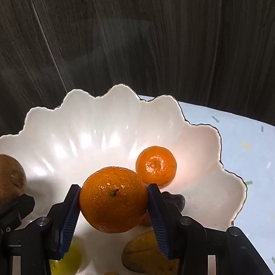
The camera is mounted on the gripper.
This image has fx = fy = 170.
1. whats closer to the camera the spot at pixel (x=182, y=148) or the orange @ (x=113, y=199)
orange @ (x=113, y=199)
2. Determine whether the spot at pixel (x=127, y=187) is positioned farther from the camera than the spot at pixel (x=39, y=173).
No
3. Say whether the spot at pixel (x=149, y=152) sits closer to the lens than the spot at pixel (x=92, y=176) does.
No
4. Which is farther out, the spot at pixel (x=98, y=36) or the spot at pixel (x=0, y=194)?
spot at pixel (x=98, y=36)
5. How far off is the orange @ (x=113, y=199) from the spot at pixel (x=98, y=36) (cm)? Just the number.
32.8
